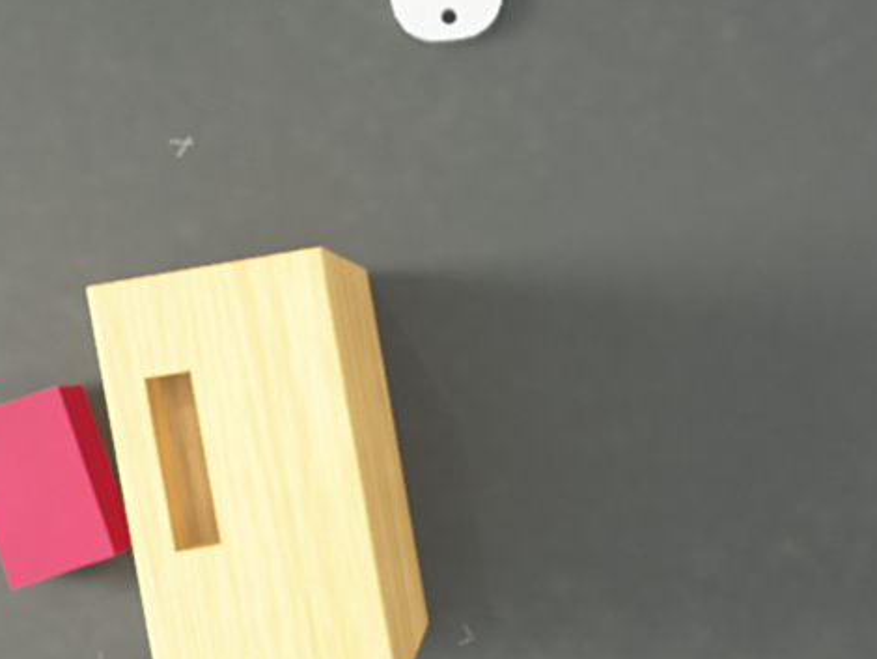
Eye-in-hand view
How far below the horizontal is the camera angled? approximately 86 degrees
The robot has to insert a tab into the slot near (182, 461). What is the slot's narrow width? approximately 8 mm
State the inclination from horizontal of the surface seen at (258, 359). approximately 0 degrees
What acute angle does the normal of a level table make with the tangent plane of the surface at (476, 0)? approximately 90 degrees
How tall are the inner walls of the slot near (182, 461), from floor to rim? approximately 10 mm
